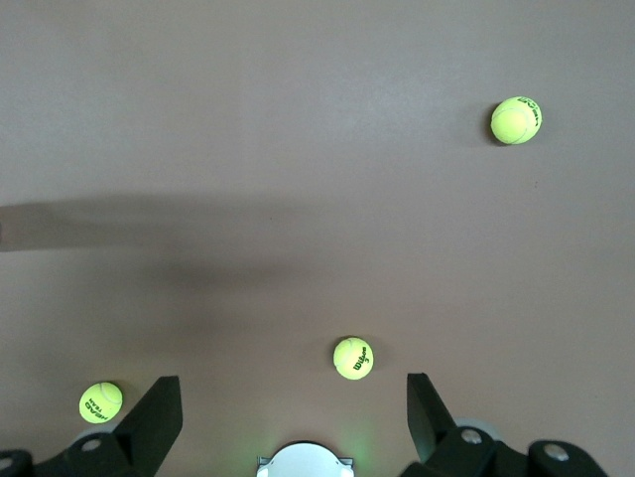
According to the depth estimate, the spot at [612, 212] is 25 inches from the camera.
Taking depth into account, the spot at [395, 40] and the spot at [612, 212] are 18 inches apart.
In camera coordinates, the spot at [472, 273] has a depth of 26 inches.
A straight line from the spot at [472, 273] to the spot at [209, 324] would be 18 inches long.
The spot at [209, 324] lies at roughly 27 inches from the camera.
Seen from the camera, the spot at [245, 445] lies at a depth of 29 inches.
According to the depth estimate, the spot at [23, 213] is 25 inches from the camera.
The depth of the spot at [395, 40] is 22 inches.
